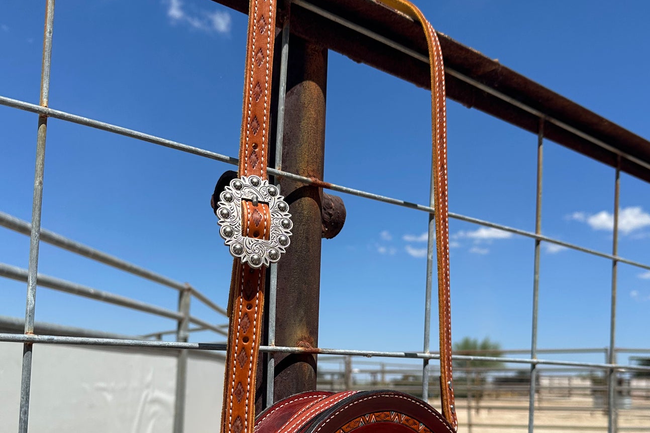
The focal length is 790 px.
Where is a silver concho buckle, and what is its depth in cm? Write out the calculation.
Position in the image: (233, 221)
Edge pixels: (239, 176), (267, 266)
Size in the image = sqrt((267 - 239)**2 + (266 - 176)**2) = 94 px
Actual size ~ 6.9 cm
Depth = focal length * actual size / size in the image = 790 * 6.9 / 94 = 58.0 cm
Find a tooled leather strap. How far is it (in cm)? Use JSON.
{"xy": [250, 214], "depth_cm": 58.0}
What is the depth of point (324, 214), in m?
0.743
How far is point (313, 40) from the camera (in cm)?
72.5
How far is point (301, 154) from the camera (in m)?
0.708
